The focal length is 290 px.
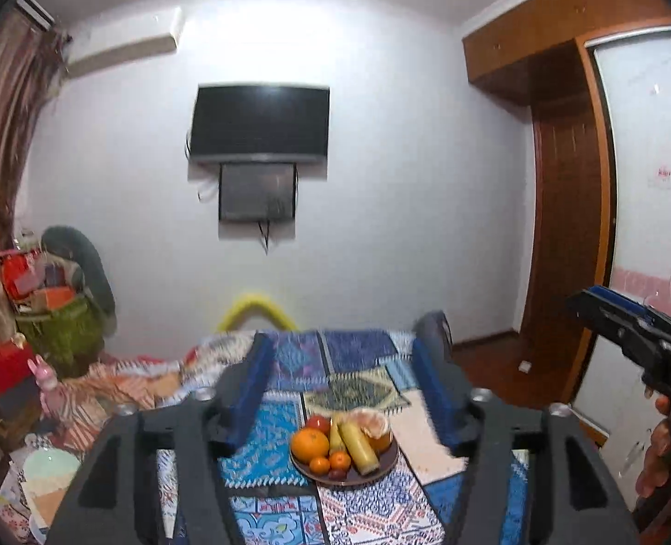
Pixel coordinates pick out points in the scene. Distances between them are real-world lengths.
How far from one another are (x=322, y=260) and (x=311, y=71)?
111.3 centimetres

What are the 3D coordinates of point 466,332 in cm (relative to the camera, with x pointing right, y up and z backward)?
(100.8, -46.9, -199.3)

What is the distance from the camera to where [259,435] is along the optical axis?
0.472 meters

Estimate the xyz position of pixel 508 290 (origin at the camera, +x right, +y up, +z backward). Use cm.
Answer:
(141.8, -15.3, -203.4)

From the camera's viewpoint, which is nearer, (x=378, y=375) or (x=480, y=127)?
(x=378, y=375)

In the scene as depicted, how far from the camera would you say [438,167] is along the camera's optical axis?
1.648 meters

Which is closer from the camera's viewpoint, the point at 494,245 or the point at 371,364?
the point at 371,364

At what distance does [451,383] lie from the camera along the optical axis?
0.256ft

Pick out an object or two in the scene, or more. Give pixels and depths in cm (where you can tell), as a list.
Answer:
- yellow headrest (256, 306): 151.1 cm
- yellow banana (360, 445): 40.9 cm
- peeled citrus (371, 423): 44.8 cm
- red apple (318, 423): 47.8 cm
- pale green bowl (49, 465)
- green bag (60, 323)

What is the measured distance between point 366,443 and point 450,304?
5.433 ft

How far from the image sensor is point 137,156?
3.918 ft

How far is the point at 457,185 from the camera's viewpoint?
5.609 ft

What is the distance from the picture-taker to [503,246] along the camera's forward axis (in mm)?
1922

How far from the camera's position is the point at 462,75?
61.45 inches

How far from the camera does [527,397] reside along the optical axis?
4.392 ft

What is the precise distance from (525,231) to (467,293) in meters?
0.784

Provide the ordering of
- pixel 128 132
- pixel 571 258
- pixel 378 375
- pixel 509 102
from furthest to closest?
1. pixel 509 102
2. pixel 571 258
3. pixel 128 132
4. pixel 378 375

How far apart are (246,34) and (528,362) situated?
9.688ft
